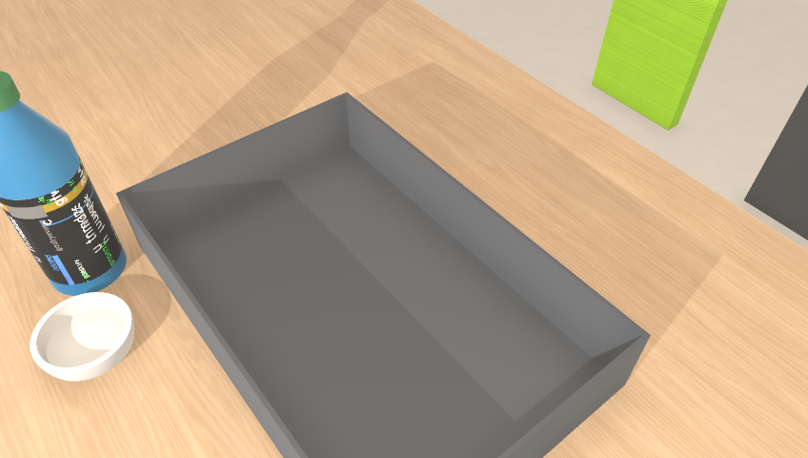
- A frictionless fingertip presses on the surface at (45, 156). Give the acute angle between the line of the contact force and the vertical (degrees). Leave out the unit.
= 64
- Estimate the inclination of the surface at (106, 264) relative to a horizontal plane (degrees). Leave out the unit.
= 90
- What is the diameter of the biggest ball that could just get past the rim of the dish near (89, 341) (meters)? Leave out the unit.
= 0.064
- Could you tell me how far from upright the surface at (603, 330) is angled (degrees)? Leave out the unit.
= 0
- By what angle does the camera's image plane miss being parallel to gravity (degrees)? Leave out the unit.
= 47
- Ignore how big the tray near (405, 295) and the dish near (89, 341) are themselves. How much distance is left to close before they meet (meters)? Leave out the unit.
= 0.034
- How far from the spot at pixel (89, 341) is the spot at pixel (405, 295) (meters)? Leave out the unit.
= 0.249
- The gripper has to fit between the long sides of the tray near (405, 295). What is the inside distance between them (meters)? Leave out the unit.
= 0.221
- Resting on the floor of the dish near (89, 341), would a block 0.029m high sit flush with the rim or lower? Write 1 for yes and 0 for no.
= 0
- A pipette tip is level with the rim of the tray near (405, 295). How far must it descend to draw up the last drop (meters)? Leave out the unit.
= 0.063
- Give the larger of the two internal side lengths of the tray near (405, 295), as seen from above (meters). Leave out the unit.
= 0.346
